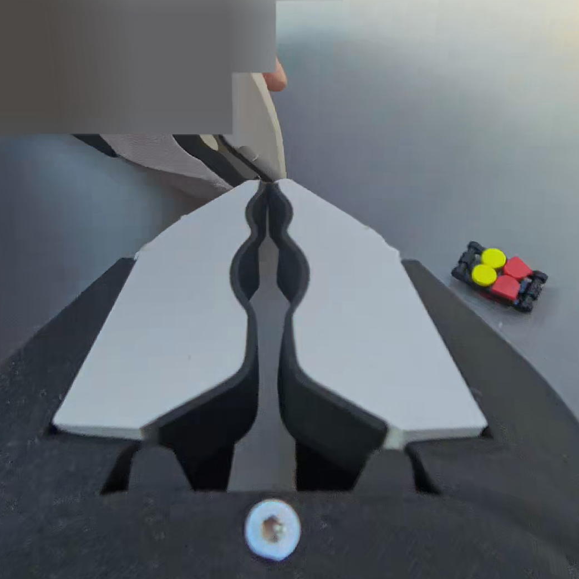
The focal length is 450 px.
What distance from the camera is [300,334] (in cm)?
8.0

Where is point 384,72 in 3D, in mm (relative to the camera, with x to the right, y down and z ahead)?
(52, -120, 232)

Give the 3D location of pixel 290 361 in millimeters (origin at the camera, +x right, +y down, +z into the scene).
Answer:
(0, 11, 76)

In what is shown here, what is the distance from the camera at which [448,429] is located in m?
0.069

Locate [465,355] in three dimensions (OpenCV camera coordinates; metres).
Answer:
(0.029, 0.010, 0.078)

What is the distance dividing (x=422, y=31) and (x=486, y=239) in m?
0.140

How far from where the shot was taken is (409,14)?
24.9 centimetres

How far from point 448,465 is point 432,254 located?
131 millimetres

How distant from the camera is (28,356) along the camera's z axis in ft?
0.242

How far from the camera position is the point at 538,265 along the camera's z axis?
177mm

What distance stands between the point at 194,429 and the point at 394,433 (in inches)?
1.14

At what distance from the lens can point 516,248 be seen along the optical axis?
180 millimetres

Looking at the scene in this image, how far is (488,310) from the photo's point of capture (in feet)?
0.567

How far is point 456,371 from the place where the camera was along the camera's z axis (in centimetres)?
7.6

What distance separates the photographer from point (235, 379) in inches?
2.85

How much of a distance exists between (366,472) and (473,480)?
1.4 centimetres
